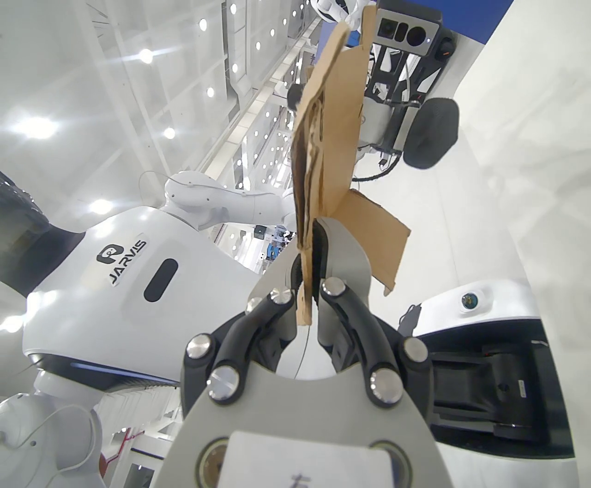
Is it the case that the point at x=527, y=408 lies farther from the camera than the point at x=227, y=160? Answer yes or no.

No.

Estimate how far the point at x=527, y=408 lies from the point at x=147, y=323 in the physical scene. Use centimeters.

75 centimetres.

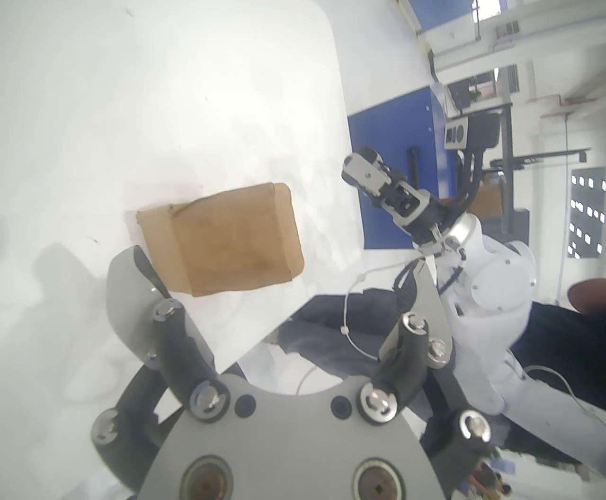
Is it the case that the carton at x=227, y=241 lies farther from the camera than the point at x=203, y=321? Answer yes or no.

No.

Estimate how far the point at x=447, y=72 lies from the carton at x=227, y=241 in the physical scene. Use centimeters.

685 centimetres.

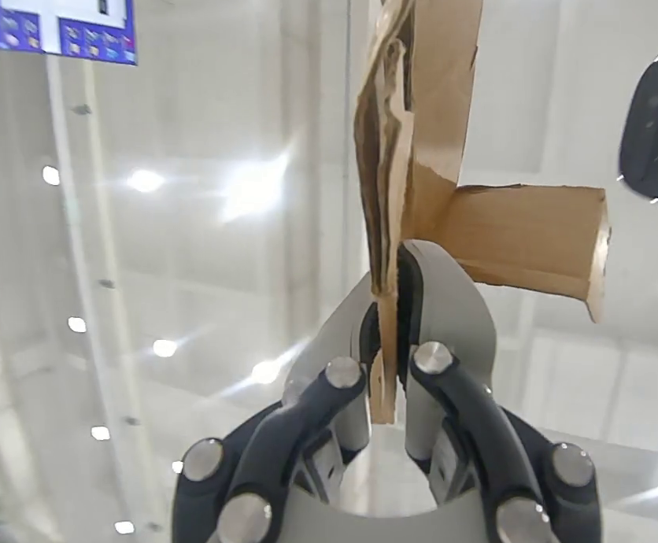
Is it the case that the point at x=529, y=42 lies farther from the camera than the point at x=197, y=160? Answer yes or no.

No.

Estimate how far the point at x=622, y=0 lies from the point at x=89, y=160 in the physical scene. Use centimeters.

483 centimetres.

